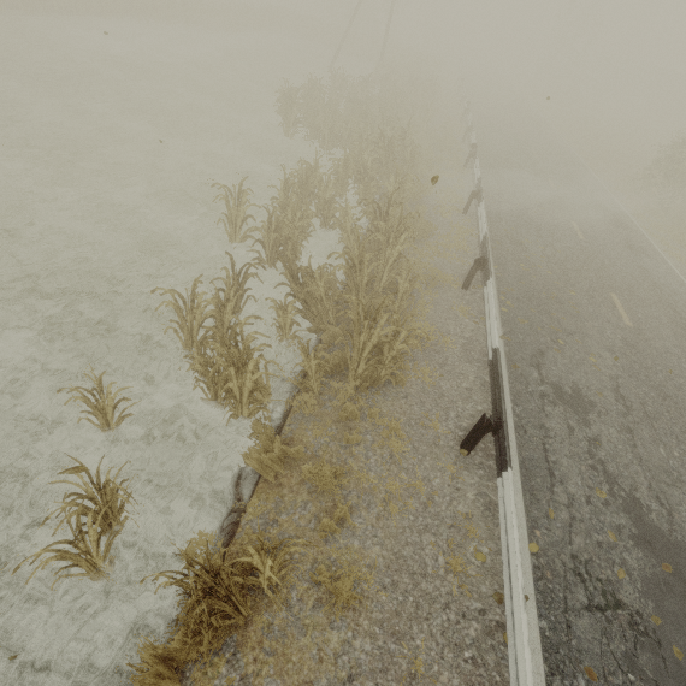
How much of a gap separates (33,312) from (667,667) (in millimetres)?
10920

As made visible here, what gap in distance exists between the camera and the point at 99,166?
1190cm

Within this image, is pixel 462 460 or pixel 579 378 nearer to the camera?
pixel 462 460

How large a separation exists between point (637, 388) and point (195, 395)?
891cm

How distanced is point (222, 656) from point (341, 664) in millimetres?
1240

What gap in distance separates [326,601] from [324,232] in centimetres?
943

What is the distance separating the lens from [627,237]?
14950 mm

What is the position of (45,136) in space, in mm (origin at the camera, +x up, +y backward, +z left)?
(6703, -12486, 9669)

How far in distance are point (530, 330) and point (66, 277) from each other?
1029cm

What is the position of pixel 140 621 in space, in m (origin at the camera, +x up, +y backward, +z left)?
(-3.15, -4.43, 2.29)

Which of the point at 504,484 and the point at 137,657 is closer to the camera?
the point at 137,657

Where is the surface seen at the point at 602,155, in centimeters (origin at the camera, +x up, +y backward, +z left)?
(1235, -2505, -1711)

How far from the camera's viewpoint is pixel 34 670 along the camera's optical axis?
157 inches

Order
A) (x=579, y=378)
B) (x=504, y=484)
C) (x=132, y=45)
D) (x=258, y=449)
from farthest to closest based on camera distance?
(x=132, y=45) → (x=579, y=378) → (x=258, y=449) → (x=504, y=484)

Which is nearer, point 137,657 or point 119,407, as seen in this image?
point 137,657

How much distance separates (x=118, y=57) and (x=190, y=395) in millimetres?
23170

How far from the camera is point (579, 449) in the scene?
664 cm

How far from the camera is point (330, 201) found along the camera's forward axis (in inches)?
426

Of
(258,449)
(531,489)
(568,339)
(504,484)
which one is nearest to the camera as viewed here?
(504,484)

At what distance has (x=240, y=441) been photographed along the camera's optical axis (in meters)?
6.25

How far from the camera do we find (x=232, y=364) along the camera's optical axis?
5540mm

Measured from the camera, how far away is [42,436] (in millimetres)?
5689

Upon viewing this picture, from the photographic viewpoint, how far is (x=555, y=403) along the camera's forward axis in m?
7.35
